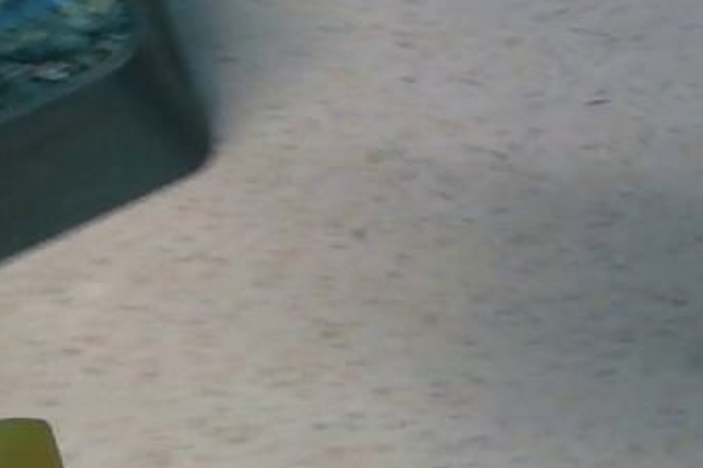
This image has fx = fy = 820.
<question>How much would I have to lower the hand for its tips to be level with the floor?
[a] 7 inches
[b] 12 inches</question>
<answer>[a]</answer>
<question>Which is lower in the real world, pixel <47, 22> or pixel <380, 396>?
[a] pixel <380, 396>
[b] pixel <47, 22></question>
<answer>[a]</answer>
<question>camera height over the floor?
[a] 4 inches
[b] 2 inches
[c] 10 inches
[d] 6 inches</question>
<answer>[c]</answer>
